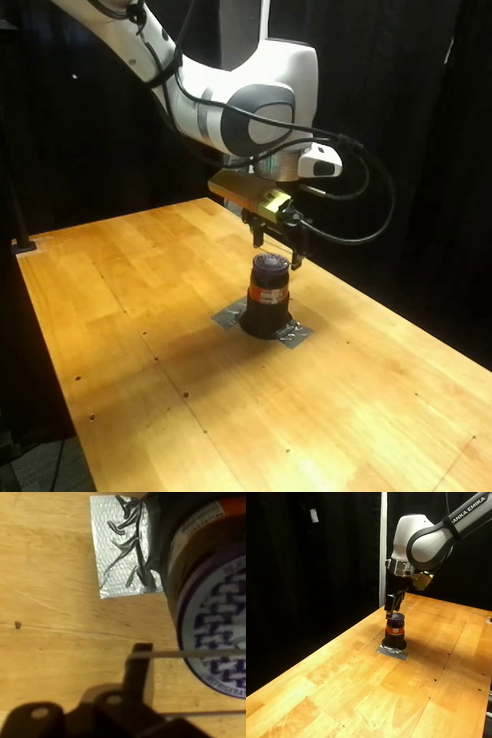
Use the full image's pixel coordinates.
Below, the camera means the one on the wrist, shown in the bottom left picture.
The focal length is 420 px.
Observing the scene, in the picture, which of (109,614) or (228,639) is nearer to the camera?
(228,639)

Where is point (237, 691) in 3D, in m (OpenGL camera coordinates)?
(0.047, -0.031, -0.166)

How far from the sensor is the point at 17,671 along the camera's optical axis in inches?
13.21

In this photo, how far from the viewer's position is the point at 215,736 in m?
0.356

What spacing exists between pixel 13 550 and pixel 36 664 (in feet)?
0.299

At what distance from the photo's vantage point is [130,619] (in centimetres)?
30.7

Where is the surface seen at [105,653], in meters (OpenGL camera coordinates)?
(-0.013, -0.029, -0.322)

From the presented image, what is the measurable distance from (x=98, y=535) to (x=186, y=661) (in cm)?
14.4

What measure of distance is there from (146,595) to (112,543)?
0.044 metres

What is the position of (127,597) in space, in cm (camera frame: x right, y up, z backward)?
(0.4, 1.2, -29.9)

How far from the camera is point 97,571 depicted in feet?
0.956

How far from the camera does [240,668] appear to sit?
16.0 centimetres

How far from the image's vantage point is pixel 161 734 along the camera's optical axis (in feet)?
0.307

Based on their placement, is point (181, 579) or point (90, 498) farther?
point (90, 498)

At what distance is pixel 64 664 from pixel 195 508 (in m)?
0.177

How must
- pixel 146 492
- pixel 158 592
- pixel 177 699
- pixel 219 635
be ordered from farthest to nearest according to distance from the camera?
pixel 177 699, pixel 158 592, pixel 146 492, pixel 219 635

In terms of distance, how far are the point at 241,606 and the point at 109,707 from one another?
6.3 cm

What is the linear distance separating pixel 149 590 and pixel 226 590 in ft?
0.496

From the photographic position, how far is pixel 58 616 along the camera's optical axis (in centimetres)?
31.1

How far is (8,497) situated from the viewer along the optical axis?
275mm

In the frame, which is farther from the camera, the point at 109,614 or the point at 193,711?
the point at 193,711

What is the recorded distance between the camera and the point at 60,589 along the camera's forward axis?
301mm

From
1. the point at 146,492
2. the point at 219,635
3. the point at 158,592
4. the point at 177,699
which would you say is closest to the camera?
the point at 219,635
